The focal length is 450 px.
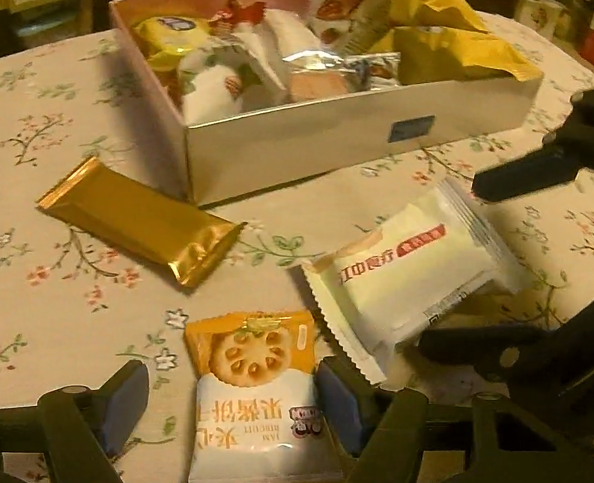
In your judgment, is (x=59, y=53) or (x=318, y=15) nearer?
(x=318, y=15)

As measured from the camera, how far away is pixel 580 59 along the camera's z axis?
1335 mm

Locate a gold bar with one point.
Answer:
(141, 221)

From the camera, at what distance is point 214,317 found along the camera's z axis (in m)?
0.165

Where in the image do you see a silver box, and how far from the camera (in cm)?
[294, 127], 20.1 cm

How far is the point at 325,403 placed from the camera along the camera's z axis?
0.129 metres

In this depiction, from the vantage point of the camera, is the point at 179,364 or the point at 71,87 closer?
the point at 179,364

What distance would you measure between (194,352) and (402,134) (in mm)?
161

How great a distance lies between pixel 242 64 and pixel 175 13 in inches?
5.33

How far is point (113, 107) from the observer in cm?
26.9

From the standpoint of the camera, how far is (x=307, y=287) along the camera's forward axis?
19.1 cm

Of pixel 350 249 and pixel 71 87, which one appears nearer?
pixel 350 249

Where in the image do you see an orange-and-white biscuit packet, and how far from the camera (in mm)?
[258, 405], 136 mm

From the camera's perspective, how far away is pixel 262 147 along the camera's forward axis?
0.202m

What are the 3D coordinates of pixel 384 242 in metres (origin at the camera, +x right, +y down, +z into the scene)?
(0.038, 0.000, 0.190)

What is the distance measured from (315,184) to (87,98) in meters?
0.173

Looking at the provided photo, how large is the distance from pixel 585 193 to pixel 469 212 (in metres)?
0.134

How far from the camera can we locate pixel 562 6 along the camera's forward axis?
1266 millimetres

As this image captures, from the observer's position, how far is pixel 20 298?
0.563ft

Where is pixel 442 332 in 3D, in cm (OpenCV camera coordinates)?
(5.5, 3.3, 15.9)
